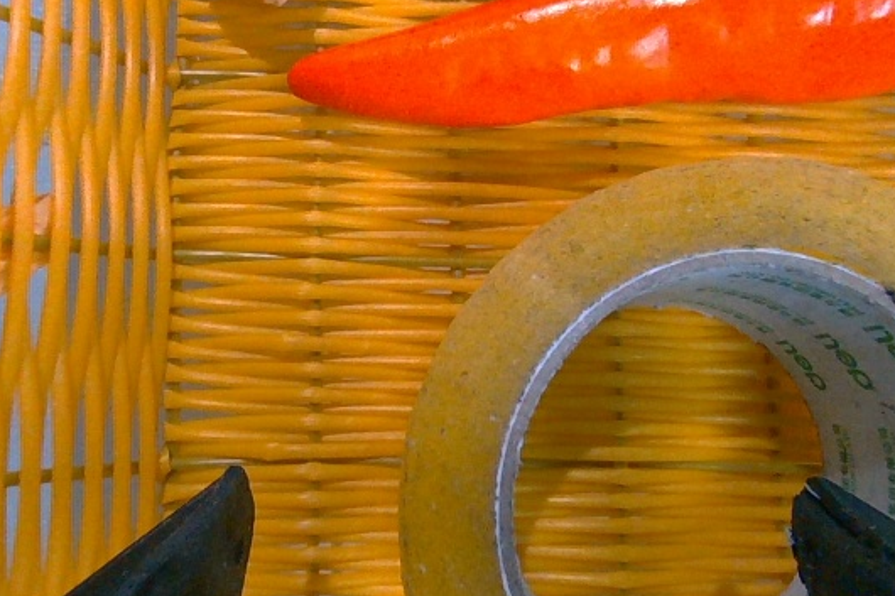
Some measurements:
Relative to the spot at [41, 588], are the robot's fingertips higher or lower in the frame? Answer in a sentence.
The robot's fingertips are higher in the frame.
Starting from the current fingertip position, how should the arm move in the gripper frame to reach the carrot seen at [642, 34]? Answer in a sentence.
Along the gripper's own axes, the carrot seen at [642, 34] is offset from the fingertips by 1.1 inches to the right, 2.3 inches up and 2.6 inches forward.
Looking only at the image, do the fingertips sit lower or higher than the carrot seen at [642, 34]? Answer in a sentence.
The fingertips are lower in the image.
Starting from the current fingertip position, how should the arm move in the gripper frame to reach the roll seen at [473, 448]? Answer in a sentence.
Along the gripper's own axes, the roll seen at [473, 448] is offset from the fingertips by 0.2 inches to the left, 0.3 inches up and 0.1 inches forward.
